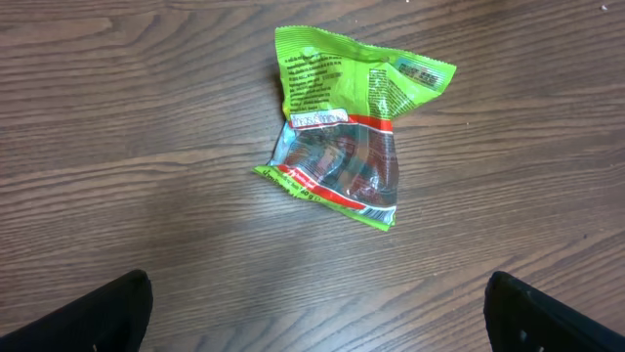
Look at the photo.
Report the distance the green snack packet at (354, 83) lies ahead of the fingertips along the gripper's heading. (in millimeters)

around 183 mm

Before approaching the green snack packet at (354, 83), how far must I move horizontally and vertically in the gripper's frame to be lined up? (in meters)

right: 0.032 m / up: 0.029 m

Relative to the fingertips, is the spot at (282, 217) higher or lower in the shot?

higher

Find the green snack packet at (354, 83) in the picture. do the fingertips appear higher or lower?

lower

